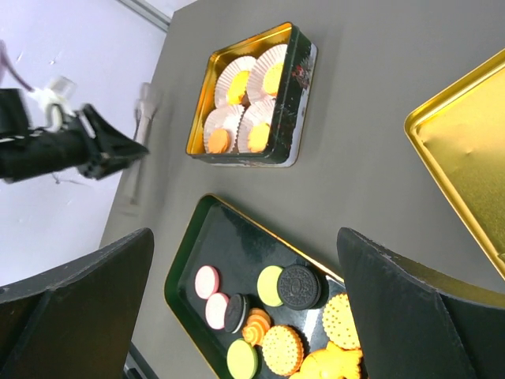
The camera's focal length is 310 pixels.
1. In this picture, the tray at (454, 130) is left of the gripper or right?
right
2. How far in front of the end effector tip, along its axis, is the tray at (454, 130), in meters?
0.131 meters
